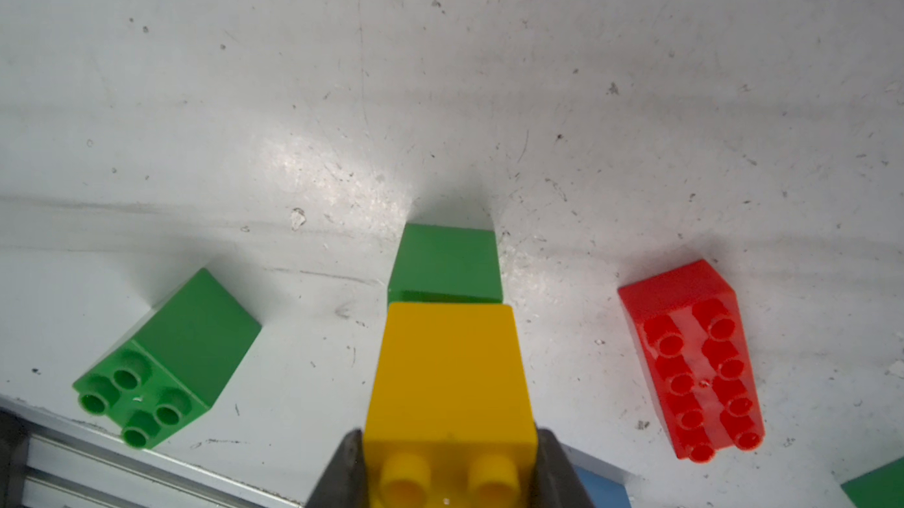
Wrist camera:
Which way should the camera pan to push the green cube at (161, 377) out of the frame as quickly as possible: left or right?
Right.

Where would the long red lego brick at (681, 307) land, top or bottom, once the image is given a quarter-turn clockwise?
Bottom.

If the photo were cut vertically halfway between the long red lego brick at (681, 307) and the green cube at (161, 377), would the long red lego brick at (681, 307) be on the left or right piece?
Right.

